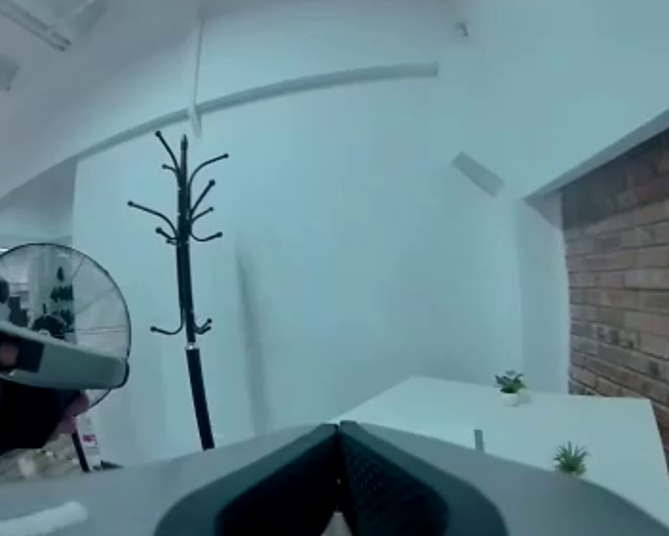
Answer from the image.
Of the surface at (474, 363) and the surface at (240, 95), the one nearer the lens is the surface at (474, 363).
Of the surface at (453, 35) and the surface at (531, 38), the one nearer the lens is the surface at (531, 38).
Of the surface at (593, 249) and the surface at (479, 124), the one nearer the lens is the surface at (593, 249).
The picture puts the surface at (375, 145) at a depth of 49 inches.
